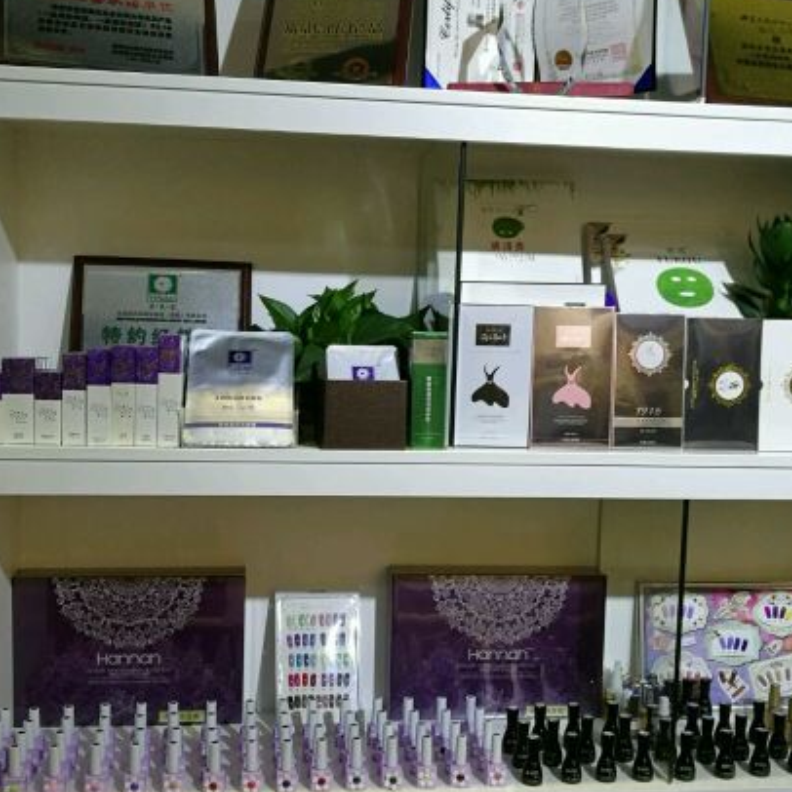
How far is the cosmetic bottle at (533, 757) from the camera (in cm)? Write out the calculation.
Endpoints: (535, 734), (531, 786)
Actual size ≈ 7.6 cm
Apparent size = √((535 − 531)² + (786 − 734)²) = 52 px
Focal length ≈ 1060 px
Distance = focal length × actual size / apparent size = 1060 × 7.6 / 52 = 154.9 cm
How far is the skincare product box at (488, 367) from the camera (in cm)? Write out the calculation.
Endpoints: (496, 305), (489, 449)
Actual size ≈ 20.4 cm
Apparent size = √((496 − 489)² + (449 − 305)²) = 144 px
Distance = focal length × actual size / apparent size = 1060 × 20.4 / 144 = 150.2 cm
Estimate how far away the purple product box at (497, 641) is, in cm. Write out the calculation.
Endpoints: (388, 642), (604, 644)
Actual size ≈ 40.1 cm
Apparent size = √((604 − 388)² + (644 − 642)²) = 216 px
Distance = focal length × actual size / apparent size = 1060 × 40.1 / 216 = 196.8 cm
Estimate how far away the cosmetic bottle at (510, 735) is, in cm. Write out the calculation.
Endpoints: (514, 707), (508, 756)
Actual size ≈ 8.2 cm
Apparent size = √((514 − 508)² + (756 − 707)²) = 49 px
Distance = focal length × actual size / apparent size = 1060 × 8.2 / 49 = 177.4 cm
